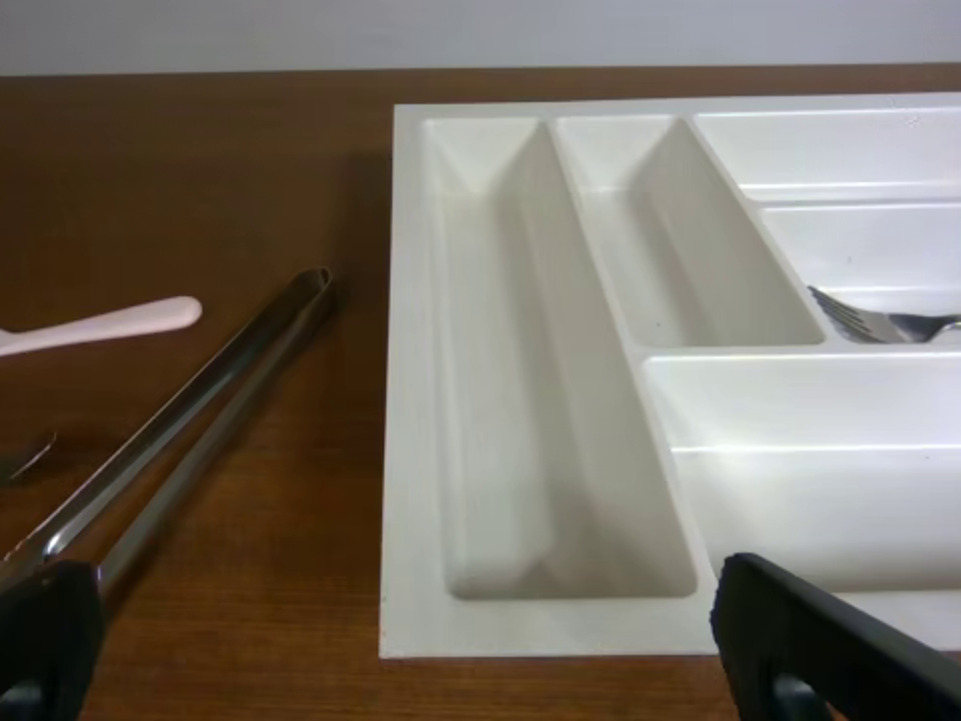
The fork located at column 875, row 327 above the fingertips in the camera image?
yes
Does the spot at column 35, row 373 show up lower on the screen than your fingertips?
no
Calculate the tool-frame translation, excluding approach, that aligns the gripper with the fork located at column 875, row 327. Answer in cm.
23.3 to the right, 5.5 down
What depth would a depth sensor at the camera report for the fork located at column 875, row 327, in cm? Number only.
32.4
